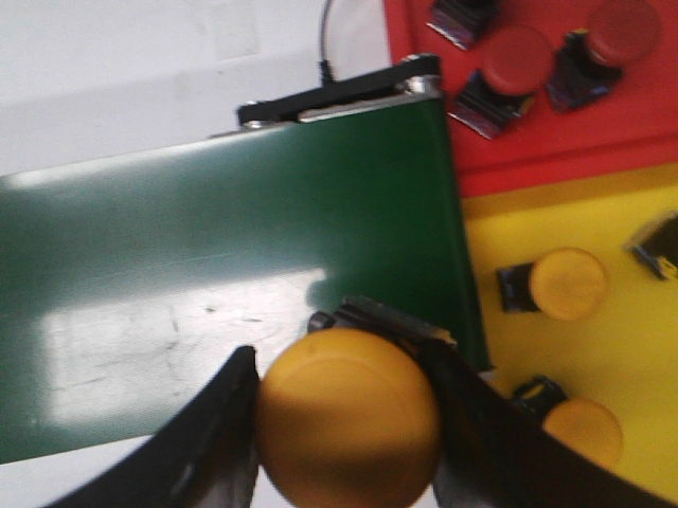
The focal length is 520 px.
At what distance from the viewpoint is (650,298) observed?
1.094ft

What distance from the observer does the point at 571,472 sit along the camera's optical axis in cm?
6.6

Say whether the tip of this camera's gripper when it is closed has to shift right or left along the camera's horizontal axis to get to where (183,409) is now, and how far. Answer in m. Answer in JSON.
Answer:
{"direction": "left", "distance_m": 0.027}

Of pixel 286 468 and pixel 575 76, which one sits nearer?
pixel 286 468

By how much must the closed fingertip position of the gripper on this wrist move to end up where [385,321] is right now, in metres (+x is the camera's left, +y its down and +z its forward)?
(-0.010, -0.012, 0.011)

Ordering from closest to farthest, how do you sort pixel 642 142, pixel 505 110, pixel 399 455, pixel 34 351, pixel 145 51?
pixel 399 455, pixel 34 351, pixel 505 110, pixel 642 142, pixel 145 51

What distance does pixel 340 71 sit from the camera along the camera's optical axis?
0.361 meters

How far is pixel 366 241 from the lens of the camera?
0.275m

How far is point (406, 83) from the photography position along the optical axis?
0.935ft

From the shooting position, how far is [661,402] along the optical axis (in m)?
0.326

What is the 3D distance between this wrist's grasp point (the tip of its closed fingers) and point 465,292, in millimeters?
166

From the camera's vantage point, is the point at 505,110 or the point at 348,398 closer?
the point at 348,398

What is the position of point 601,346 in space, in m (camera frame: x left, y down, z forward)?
(-0.164, 0.066, 0.331)

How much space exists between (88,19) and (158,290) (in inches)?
8.85

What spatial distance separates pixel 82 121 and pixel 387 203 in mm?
230

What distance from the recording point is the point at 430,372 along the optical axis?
0.329 feet

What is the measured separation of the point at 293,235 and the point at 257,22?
180mm

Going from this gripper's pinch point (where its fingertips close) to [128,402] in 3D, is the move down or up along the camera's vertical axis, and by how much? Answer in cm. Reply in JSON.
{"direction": "down", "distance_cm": 5.0}

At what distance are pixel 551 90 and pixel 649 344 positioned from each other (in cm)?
17.4

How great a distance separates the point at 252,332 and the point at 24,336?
0.389 feet

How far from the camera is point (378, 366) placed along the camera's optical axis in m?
0.093

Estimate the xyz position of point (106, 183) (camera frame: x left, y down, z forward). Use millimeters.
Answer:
(127, -32, 281)

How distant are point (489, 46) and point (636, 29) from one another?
0.249 ft

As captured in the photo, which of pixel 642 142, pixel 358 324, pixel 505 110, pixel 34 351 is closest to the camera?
pixel 358 324

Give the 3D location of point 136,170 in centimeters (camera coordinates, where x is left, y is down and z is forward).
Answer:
(11.1, -3.9, 28.1)

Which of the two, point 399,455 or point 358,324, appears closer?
point 399,455

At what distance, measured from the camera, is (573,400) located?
0.259 m
